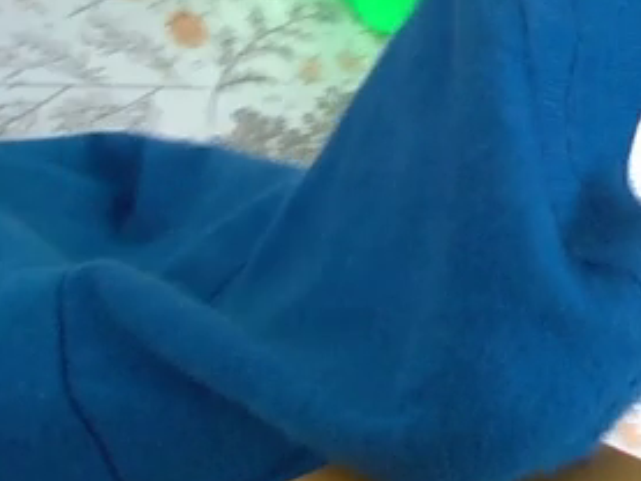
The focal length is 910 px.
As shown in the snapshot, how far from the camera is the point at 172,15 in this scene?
43.8 centimetres

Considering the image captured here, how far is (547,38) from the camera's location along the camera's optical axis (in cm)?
8.7

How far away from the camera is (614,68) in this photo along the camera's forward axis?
9.0 centimetres

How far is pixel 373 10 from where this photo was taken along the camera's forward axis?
1.635ft

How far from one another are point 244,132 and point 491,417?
1.183 ft

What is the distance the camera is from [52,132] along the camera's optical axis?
1.228 ft

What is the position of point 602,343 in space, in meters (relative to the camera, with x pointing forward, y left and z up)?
(0.076, -0.024, -0.009)

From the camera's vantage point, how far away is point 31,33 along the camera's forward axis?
1.285 feet

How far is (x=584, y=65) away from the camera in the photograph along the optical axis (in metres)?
0.09

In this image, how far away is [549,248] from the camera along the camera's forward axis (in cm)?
7.9

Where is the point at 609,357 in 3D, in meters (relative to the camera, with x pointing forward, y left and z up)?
(0.076, -0.025, -0.010)

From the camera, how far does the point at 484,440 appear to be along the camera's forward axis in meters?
0.07

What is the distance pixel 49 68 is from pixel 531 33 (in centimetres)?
33.3

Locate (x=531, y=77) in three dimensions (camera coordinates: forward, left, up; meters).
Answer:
(0.085, -0.020, 0.016)
